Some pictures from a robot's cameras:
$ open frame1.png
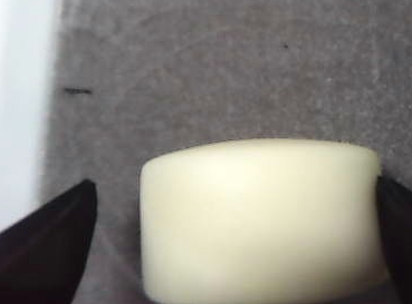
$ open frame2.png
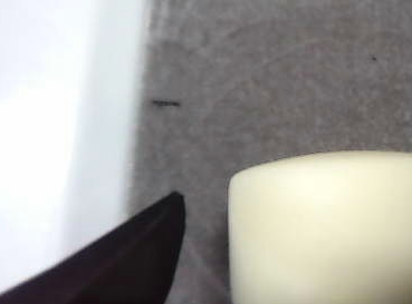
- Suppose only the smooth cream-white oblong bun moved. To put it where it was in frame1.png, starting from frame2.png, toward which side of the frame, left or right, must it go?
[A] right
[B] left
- [B]
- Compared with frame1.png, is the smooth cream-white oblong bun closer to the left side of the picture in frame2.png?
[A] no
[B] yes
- [A]
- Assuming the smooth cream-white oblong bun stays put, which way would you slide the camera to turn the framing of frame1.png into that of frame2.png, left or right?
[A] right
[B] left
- [B]
